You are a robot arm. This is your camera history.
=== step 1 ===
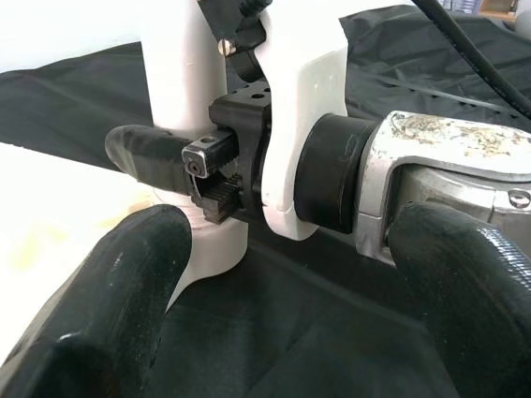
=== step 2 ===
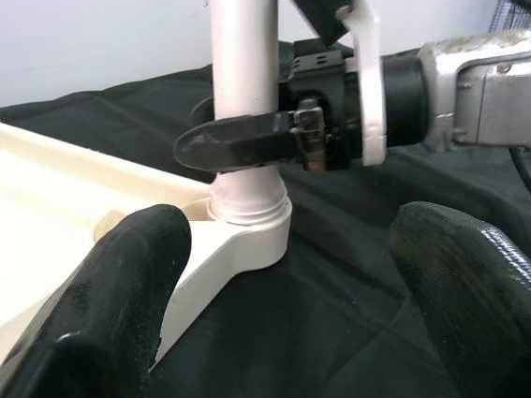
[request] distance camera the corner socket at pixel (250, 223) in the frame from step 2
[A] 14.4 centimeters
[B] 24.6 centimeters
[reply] B
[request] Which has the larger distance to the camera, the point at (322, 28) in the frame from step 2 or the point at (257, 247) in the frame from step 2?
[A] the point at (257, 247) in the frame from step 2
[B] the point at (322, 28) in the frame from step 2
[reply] A
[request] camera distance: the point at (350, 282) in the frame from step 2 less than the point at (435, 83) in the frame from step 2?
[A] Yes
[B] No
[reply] B
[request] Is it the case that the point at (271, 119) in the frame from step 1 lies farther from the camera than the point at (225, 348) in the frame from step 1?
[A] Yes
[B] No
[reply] B
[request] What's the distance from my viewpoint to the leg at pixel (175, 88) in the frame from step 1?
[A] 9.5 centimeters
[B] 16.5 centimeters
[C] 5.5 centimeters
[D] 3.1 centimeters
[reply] B
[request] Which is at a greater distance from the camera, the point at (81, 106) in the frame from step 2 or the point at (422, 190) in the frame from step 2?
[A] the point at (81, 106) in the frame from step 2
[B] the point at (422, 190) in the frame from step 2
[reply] A
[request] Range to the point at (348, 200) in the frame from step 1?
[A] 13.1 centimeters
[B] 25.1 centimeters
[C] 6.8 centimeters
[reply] A
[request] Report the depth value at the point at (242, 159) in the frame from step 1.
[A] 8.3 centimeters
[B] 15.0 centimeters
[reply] B
